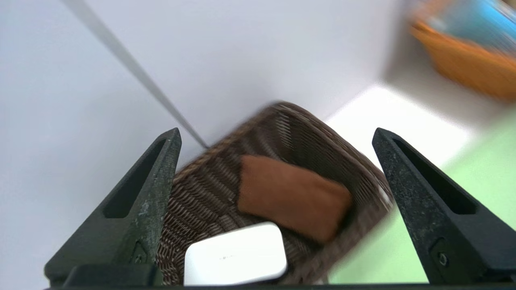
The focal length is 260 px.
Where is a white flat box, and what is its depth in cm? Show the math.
Location: (236, 254)
Endpoints: (184, 262), (284, 249)
Size in the image = √((284 - 184)² + (262 - 249)²) = 101 px
Actual size ≈ 12.7 cm
Distance = focal length · actual size / size in the image = 260 · 12.7 / 101 = 32.7 cm
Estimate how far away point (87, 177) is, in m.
0.282
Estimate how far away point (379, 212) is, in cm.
22.3
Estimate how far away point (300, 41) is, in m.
0.309
